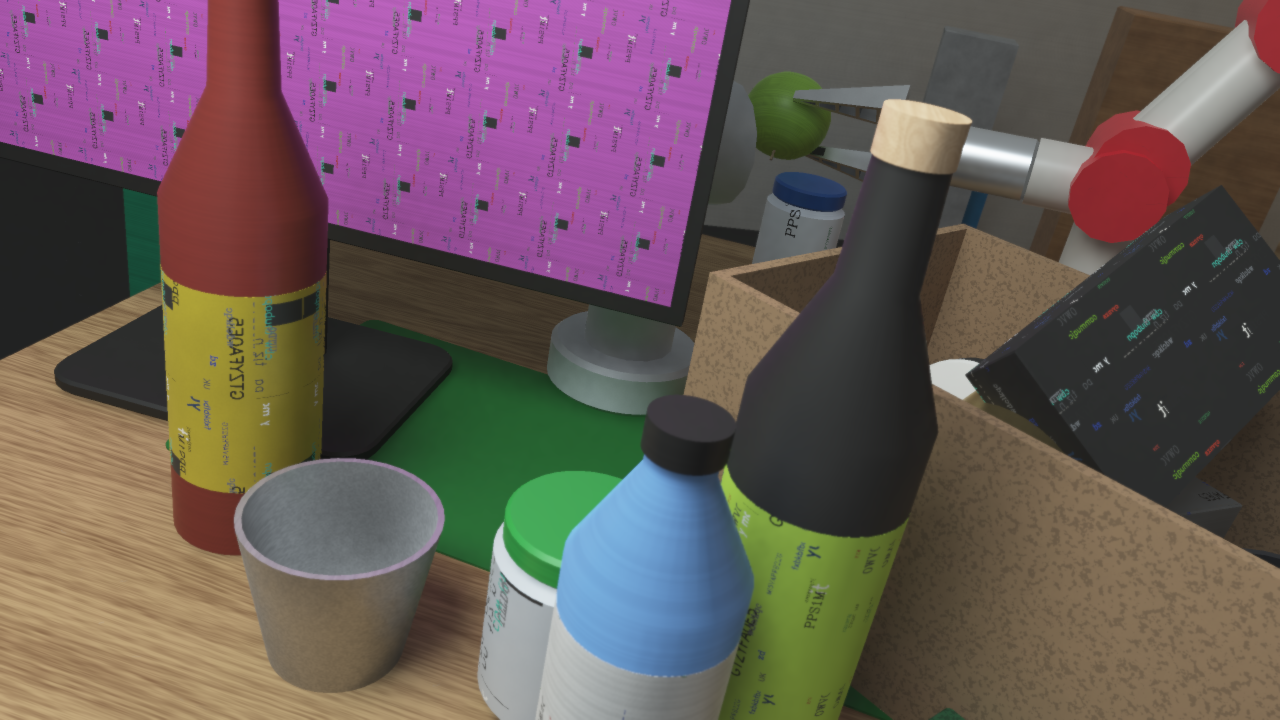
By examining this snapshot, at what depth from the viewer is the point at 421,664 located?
1.583 feet

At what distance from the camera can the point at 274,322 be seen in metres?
0.47

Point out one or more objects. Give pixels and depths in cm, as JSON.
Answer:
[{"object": "box", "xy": [1152, 351], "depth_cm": 46.1}, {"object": "cup", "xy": [337, 538], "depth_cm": 49.8}]

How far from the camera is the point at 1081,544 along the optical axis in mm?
409

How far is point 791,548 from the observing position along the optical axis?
0.38m

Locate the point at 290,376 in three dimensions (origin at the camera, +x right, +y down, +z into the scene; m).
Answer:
(-0.173, 0.008, 0.494)

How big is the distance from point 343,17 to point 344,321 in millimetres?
258

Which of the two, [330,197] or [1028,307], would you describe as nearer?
[330,197]

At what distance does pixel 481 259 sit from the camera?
61.9 centimetres

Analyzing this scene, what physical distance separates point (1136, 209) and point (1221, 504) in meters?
0.37

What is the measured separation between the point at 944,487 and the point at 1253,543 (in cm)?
27.5

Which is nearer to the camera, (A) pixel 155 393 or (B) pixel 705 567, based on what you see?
(B) pixel 705 567

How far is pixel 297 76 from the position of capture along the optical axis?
0.60m

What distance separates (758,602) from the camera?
15.48 inches

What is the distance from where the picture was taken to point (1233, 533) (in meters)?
0.60

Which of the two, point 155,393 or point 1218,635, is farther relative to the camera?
point 155,393

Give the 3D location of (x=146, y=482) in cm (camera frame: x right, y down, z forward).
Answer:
(-28.2, 7.0, 57.0)

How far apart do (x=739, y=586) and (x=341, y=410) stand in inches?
15.24
